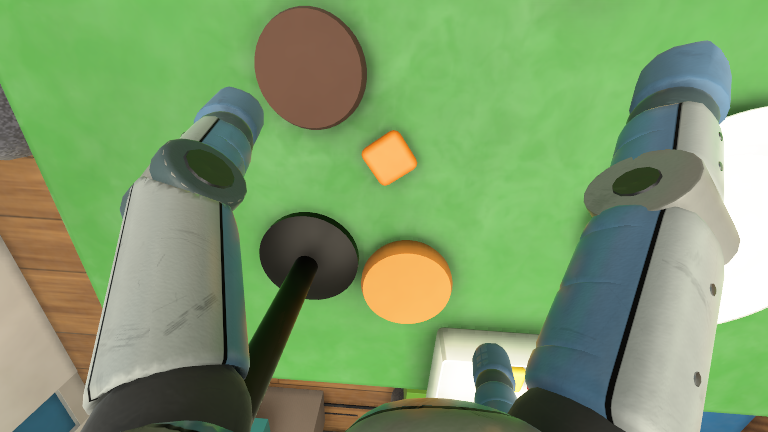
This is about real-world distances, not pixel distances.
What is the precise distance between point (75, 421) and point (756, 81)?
2962 mm

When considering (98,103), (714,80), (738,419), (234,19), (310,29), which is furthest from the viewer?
(738,419)

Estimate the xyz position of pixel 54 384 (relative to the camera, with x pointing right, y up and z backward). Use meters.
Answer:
(-1.792, -0.916, -1.627)

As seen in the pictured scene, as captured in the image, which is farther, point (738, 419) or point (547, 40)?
point (738, 419)

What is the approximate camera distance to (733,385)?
435mm

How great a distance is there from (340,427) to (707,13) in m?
2.26

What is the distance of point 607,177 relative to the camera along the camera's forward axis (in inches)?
2.81

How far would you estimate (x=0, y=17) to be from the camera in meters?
0.28

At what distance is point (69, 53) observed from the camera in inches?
11.30

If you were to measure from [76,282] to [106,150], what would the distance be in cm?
169.5

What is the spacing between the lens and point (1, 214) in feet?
4.31

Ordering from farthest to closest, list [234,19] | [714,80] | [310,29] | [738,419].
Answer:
[738,419] > [234,19] > [310,29] > [714,80]

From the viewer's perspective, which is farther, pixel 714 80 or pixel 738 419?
pixel 738 419

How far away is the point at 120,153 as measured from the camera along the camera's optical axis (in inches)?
12.89

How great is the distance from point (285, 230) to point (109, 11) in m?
0.25

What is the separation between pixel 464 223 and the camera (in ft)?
1.13

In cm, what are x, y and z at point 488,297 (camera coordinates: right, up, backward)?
(13.5, -10.6, -38.8)

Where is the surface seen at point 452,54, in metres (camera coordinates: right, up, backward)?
(0.062, 0.147, -0.273)

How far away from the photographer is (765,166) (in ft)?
0.97

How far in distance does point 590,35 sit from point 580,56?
0.055 ft

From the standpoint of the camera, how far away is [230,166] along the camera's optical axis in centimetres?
8.2

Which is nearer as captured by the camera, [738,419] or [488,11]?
[488,11]

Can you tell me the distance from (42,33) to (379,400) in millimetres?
1935
